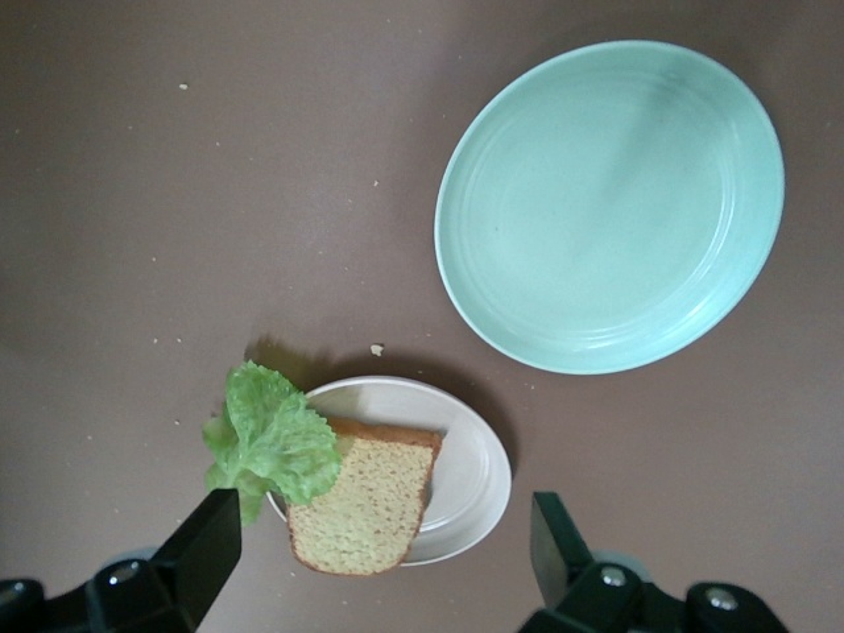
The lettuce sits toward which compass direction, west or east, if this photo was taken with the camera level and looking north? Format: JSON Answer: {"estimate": "west"}
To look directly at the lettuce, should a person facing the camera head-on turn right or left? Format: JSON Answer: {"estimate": "right"}
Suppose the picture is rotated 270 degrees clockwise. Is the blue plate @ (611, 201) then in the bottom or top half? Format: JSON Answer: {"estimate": "top"}
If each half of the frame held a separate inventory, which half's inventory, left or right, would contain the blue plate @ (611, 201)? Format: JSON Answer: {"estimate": "right"}
